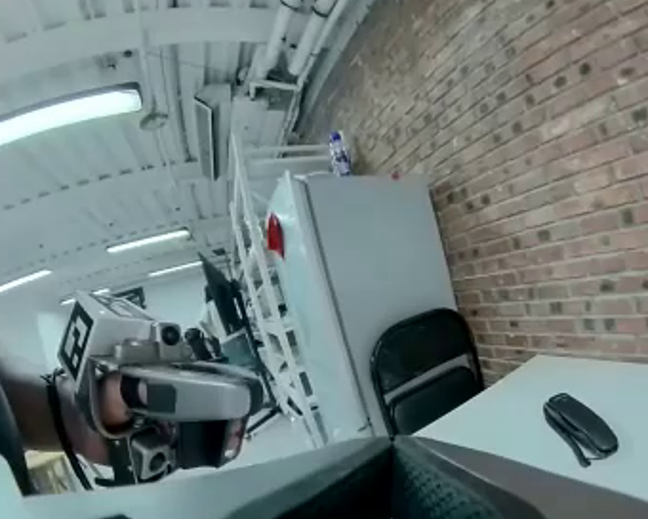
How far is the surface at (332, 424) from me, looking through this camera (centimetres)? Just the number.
109.9
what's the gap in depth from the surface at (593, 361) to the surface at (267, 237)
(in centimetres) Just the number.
57.9
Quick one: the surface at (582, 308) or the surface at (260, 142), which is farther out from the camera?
surface at (260, 142)
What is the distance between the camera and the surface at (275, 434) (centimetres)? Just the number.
266.2
